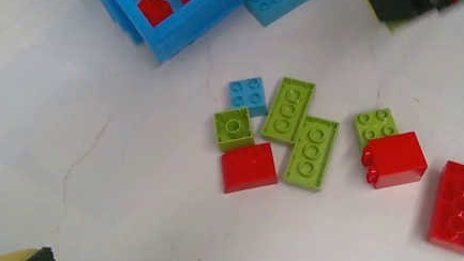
Query: Is the red rectangular plastic brick seen at <462, 196> the wrong answer to 'which is more to the right in this image, the red rectangular plastic brick seen at <462, 196> or the long lime brick seen at <295, 94>?'
A) yes
B) no
Result: B)
Query: A cursor meant for the lime square brick seen at <233, 123> was placed on the red rectangular plastic brick seen at <462, 196> by mistake. Which direction, as seen in this photo, corrects it: right or left?
A) left
B) right
Result: A)
